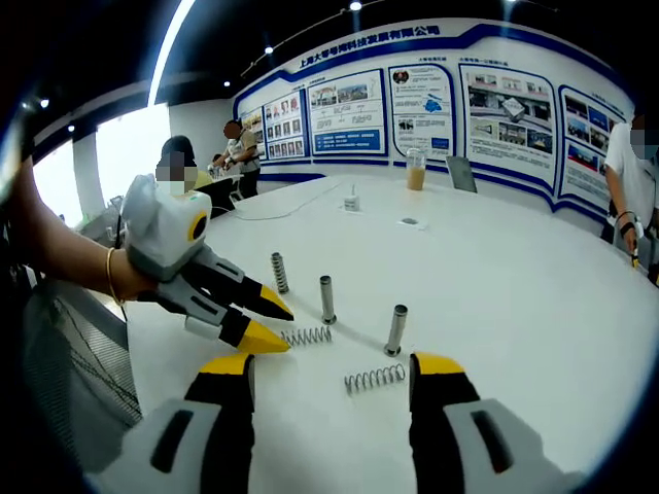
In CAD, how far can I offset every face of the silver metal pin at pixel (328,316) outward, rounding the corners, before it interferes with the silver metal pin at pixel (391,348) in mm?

66

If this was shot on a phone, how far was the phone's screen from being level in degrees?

64

